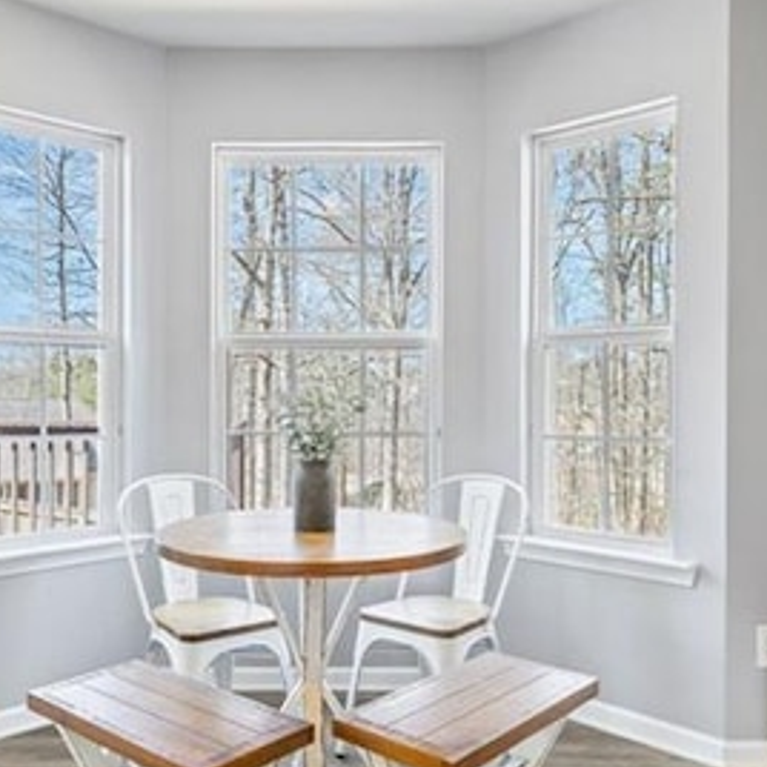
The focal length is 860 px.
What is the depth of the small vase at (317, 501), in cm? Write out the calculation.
Edges: (315, 458), (315, 534)
Actual span: about 20.9 cm
Span in pixels = 534 - 458 = 76 px
Depth = focal length * actual span / span in pixels = 860 * 20.9 / 76 = 236.5 cm
